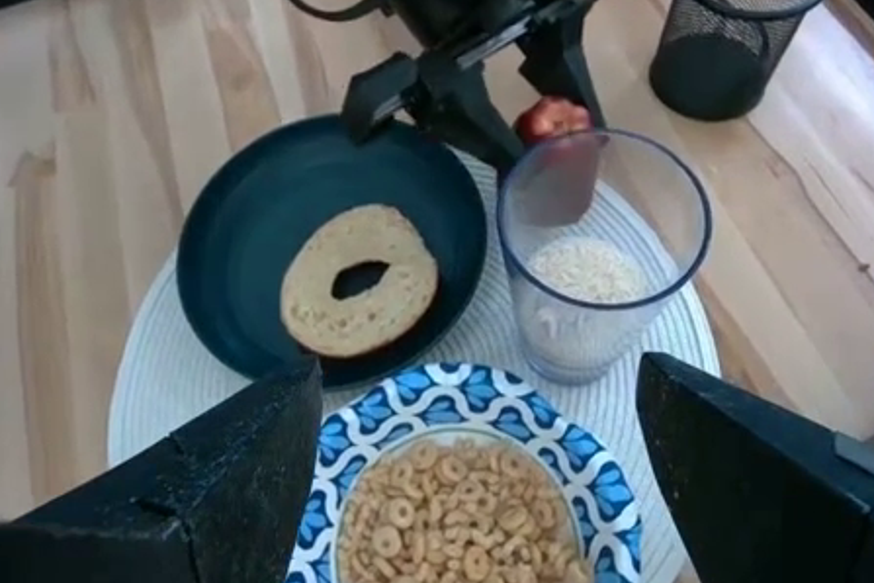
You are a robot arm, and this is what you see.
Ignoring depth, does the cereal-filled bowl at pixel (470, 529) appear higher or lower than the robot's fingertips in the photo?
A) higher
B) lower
B)
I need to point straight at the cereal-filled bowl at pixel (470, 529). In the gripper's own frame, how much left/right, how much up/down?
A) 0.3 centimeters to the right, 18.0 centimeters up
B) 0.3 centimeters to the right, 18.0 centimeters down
B)
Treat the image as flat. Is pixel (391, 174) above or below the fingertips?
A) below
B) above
B)
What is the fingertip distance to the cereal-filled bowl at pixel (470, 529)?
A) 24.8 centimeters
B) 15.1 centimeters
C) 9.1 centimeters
A)
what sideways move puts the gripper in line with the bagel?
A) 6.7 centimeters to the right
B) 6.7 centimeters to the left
B)
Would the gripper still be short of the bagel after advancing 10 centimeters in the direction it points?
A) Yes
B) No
A)
